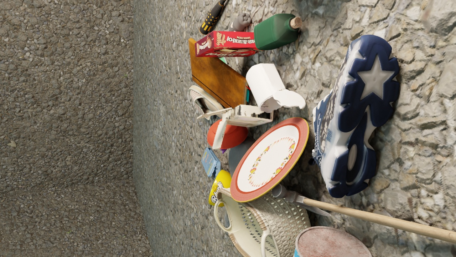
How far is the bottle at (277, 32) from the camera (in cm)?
71.1
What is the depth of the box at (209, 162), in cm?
115.9
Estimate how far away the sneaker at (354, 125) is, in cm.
55.5
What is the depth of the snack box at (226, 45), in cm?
83.1
